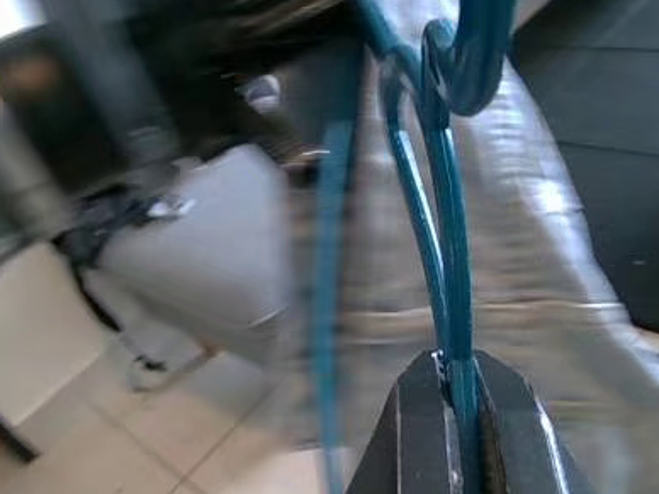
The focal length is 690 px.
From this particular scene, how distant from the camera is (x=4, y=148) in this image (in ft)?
0.64

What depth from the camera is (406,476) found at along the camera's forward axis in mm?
73

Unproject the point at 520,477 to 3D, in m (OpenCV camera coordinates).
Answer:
(0.021, 0.025, 0.071)

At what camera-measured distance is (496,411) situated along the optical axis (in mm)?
81

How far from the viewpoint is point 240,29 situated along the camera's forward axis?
0.20 m

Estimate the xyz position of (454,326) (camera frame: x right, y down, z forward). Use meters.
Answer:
(0.017, 0.011, 0.091)

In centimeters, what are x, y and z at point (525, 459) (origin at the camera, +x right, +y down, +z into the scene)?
(2.2, 2.4, 7.4)

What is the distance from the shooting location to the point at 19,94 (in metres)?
0.20

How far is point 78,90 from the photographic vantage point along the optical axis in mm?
199

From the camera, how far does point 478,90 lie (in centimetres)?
8.0

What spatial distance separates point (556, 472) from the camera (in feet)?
0.24

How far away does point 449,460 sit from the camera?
7.5 centimetres
